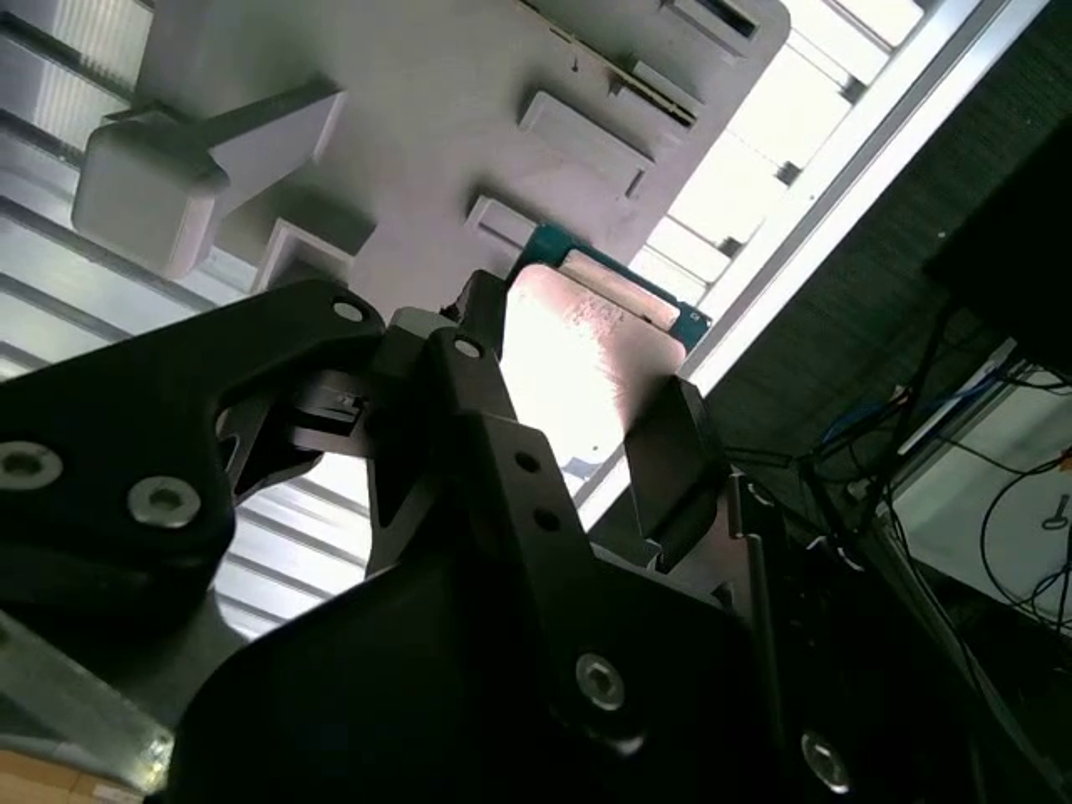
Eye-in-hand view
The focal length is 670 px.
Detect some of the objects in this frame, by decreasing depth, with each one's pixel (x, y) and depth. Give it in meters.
1. black cable: [746, 456]; 1.364 m
2. black monitor: [1010, 262]; 1.049 m

